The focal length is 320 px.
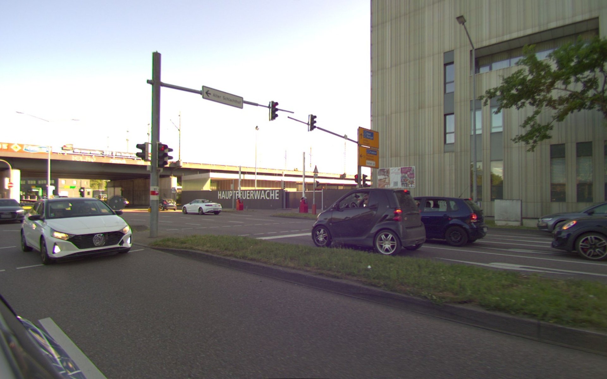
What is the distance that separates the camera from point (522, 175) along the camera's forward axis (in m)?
21.4

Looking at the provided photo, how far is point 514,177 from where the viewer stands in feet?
71.2

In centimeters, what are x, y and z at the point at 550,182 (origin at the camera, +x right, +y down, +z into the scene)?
(1629, -39, 2040)

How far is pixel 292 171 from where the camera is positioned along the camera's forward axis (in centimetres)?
6934

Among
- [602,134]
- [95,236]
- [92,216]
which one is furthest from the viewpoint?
[602,134]

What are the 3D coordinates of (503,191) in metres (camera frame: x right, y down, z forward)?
(14.36, 0.18, 22.16)

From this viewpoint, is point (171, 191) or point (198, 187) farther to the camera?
point (171, 191)

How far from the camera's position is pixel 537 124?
56.8ft

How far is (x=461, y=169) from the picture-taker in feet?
78.5

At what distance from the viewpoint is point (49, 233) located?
7527 mm

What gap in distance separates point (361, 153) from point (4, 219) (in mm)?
21469

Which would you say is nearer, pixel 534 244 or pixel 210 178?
pixel 534 244

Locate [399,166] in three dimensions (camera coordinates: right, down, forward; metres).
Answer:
(8.66, -1.81, 27.15)

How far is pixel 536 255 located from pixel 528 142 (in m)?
13.3

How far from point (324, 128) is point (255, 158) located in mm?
33124

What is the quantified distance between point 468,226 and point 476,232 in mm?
260

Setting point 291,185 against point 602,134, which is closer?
point 602,134

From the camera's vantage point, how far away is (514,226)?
599 inches

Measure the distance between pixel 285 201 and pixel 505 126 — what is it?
22.3m

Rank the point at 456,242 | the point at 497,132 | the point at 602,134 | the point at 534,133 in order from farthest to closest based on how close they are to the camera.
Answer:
the point at 497,132 → the point at 602,134 → the point at 534,133 → the point at 456,242

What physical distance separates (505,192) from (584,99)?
27.9 feet

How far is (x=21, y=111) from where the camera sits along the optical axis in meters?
32.7

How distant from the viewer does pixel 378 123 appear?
93.7 ft
